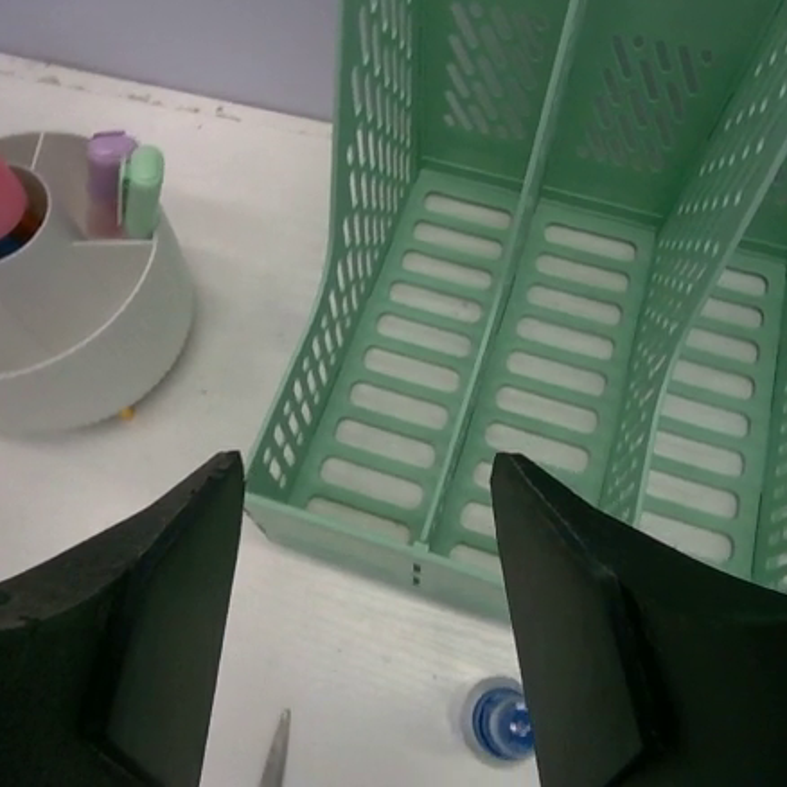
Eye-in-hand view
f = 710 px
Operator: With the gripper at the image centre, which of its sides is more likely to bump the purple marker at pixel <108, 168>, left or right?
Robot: left
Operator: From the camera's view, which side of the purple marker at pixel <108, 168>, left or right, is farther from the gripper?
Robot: left
